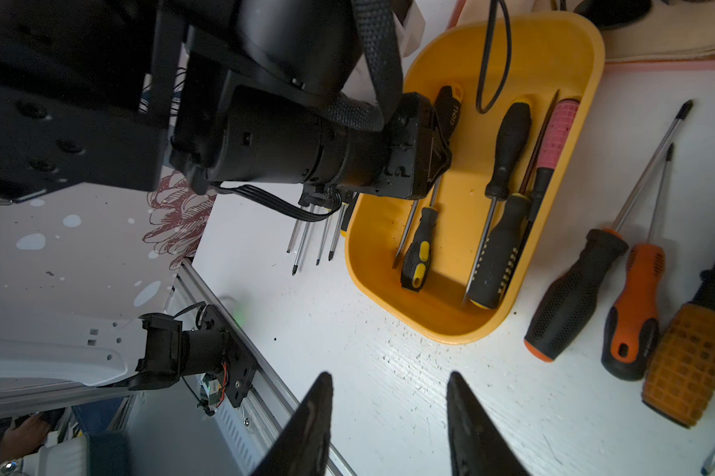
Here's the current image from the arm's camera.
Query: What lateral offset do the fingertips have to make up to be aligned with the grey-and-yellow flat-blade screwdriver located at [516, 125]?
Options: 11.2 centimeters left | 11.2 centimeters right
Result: 11.2 centimeters right
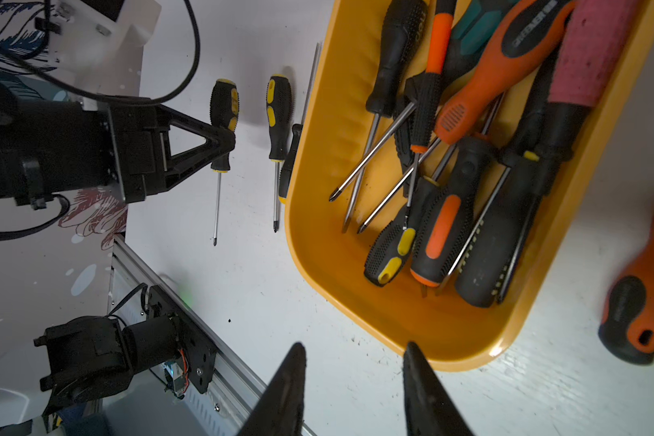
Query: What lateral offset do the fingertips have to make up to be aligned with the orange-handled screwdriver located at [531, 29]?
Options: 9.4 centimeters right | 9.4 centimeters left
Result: 9.4 centimeters right
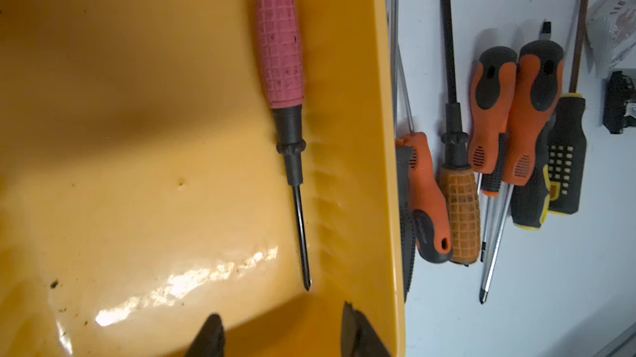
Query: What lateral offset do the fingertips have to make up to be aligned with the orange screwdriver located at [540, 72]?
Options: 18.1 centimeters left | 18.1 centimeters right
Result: 18.1 centimeters right
